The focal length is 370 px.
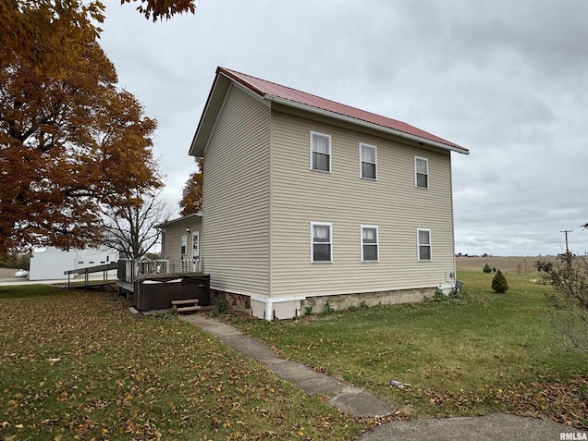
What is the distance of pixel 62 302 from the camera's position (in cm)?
1475

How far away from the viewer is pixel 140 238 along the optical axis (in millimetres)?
26486

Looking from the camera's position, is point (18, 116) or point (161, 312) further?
point (18, 116)

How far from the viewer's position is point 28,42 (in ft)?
14.0

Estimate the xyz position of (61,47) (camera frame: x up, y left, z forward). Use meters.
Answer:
(2.12, 2.85, 4.50)

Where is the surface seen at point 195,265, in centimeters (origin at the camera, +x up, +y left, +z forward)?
(-201, 436, 1622)

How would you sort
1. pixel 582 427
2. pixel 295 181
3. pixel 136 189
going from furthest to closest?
pixel 136 189 → pixel 295 181 → pixel 582 427

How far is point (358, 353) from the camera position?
7020 millimetres

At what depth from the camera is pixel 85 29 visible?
4.56 m

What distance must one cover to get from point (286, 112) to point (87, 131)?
1090cm

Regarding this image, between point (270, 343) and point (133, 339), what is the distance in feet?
10.0

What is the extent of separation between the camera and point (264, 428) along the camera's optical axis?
3941 millimetres

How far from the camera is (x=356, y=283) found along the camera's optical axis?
1241 cm

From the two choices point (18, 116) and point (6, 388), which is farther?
point (18, 116)

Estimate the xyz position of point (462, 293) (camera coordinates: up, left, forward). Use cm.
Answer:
(-326, -753, 1631)

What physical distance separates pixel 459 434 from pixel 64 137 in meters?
18.9

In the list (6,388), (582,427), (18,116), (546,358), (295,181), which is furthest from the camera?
(18,116)

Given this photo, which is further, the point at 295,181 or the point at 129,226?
the point at 129,226

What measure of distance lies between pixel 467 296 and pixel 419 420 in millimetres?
13024

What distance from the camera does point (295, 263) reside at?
36.2 feet

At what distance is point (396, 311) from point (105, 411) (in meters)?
9.74

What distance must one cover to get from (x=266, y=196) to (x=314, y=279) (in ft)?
9.86

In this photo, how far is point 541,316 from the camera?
1104 centimetres
